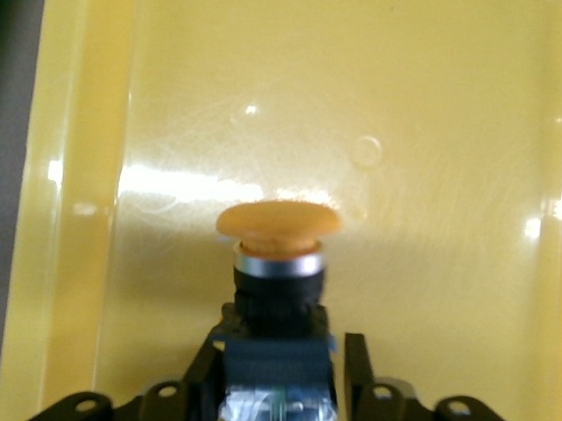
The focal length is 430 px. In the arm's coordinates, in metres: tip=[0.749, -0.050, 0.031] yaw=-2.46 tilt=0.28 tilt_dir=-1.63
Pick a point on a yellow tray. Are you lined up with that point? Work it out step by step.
Yellow tray: at (447, 86)
Going straight down, the gripper lands at: (288, 358)
Error right in the picture ≈ 0.083 m
Error up in the picture ≈ 0.120 m
Picture right, in the arm's axes = (cos(yaw), sin(yaw)) = (cos(-2.46), sin(-2.46)) = (-0.777, -0.630)
Picture up, in the arm's axes = (-sin(yaw), cos(yaw)) = (0.630, -0.777)
Move = error right · picture right + error up · picture up = 0.083 · (-0.777, -0.630) + 0.120 · (0.630, -0.777) = (0.011, -0.146) m
Goal = tip + move = (0.749, -0.050) + (0.011, -0.146) = (0.760, -0.196) m
Distance to move = √(0.011² + (-0.146)²) = 0.146 m
Lined up (within 0.02 m)? 0.146 ≥ 0.02, so no
